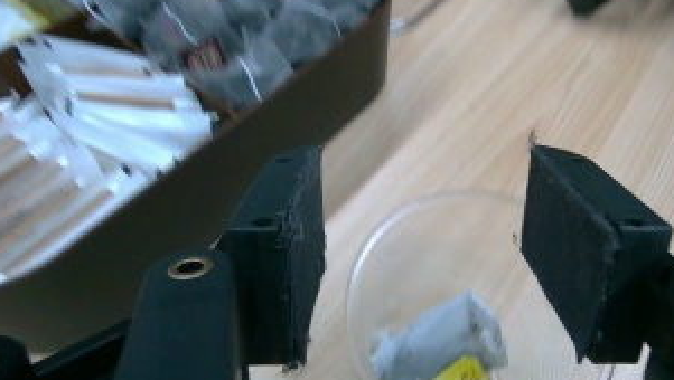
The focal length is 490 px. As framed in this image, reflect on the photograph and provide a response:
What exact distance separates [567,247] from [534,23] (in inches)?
11.77

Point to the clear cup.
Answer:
[478, 323]

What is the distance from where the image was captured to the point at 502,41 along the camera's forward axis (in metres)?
0.33

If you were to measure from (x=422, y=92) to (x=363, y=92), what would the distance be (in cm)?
4.4

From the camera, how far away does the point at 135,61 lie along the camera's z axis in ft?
0.78

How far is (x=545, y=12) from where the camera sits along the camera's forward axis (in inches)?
13.64

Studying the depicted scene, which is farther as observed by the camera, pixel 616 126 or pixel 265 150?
pixel 616 126

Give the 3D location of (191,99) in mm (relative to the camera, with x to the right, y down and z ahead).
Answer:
(-64, -40, 225)

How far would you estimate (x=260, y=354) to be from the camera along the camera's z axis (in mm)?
86

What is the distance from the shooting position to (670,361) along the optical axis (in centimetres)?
6.7

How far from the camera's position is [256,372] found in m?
0.21

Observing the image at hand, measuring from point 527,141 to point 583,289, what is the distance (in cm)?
20.9

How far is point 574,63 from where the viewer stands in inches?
12.35

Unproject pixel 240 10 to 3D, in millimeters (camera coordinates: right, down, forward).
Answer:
(-46, -87, 243)

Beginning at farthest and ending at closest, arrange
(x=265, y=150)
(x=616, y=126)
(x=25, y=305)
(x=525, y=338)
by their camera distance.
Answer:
(x=616, y=126), (x=265, y=150), (x=525, y=338), (x=25, y=305)

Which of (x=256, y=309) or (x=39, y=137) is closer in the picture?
(x=256, y=309)

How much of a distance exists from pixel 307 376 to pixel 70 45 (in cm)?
19.0

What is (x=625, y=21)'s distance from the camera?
33.7 centimetres
